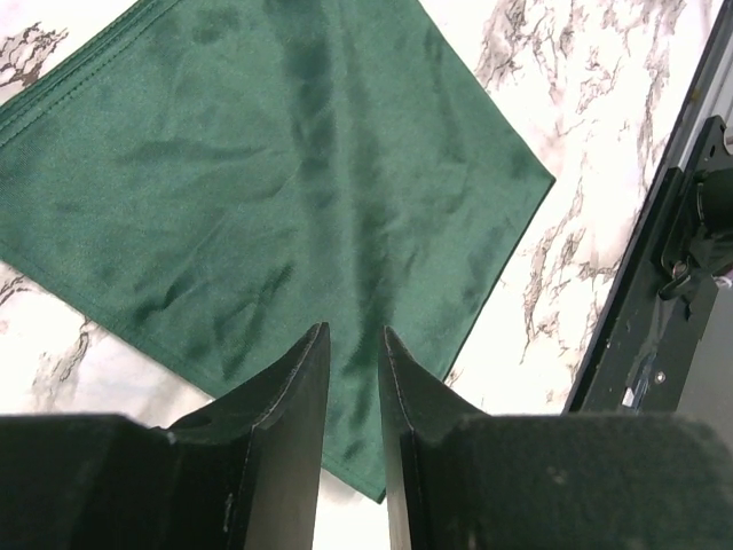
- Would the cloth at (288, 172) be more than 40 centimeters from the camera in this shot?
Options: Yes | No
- No
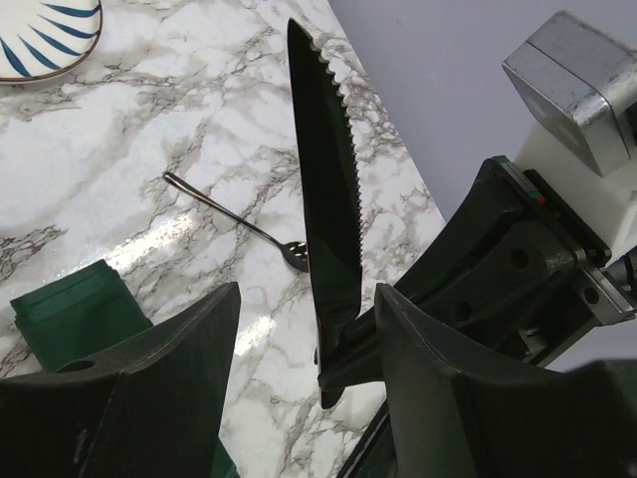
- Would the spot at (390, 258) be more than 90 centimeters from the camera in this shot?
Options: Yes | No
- No
